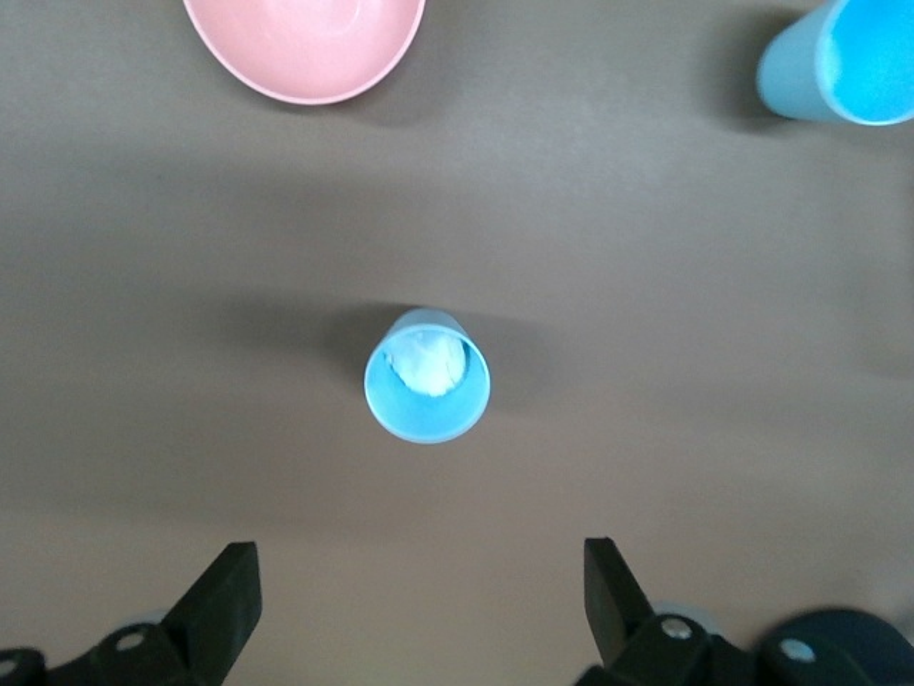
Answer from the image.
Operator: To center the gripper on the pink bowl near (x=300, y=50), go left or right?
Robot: Left.
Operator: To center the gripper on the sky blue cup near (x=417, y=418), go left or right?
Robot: Left.
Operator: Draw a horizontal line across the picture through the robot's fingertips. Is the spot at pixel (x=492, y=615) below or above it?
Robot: Below.
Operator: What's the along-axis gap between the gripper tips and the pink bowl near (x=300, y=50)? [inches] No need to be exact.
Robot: Roughly 8 in.
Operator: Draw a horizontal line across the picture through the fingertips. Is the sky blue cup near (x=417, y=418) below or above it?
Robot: Above.
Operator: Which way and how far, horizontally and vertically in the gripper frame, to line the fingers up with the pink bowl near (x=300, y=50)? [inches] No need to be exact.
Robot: Left by 3 in and up by 9 in.
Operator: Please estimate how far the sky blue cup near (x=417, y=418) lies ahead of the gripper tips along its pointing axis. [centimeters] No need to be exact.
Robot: Roughly 21 cm.
